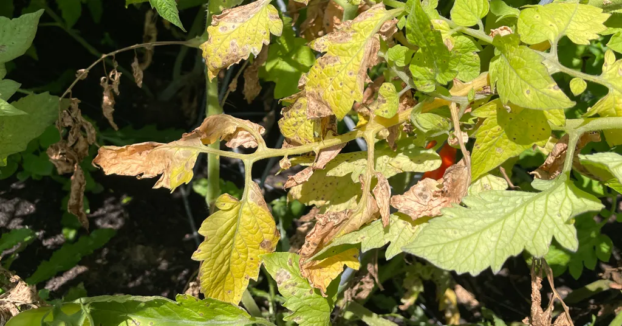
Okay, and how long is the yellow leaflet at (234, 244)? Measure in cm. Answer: Approximately 7.3 centimetres.
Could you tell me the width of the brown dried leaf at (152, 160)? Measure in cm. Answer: Approximately 2.6 centimetres.
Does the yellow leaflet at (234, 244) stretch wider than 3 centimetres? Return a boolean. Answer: True
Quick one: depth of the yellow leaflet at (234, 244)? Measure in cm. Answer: Approximately 41.6 centimetres.
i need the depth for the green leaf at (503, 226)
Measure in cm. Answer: Approximately 35.4 centimetres.
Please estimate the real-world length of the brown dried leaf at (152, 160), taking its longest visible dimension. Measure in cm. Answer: Approximately 6.0 centimetres.
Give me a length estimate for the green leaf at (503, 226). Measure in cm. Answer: Approximately 10.1 centimetres.
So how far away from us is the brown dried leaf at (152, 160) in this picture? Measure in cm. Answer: Approximately 39.8 centimetres.
